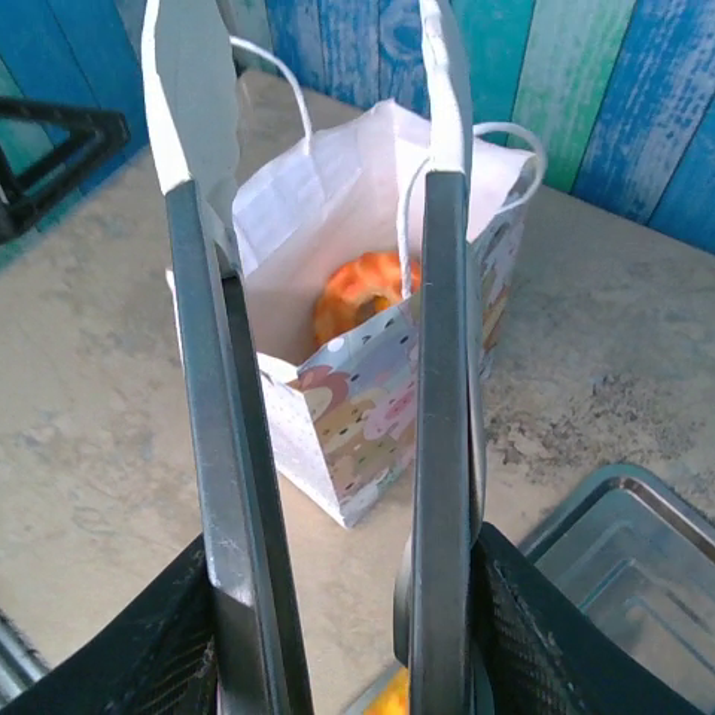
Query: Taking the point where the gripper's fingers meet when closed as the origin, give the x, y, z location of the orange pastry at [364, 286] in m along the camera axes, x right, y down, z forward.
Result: 0.018, -0.086, 0.369
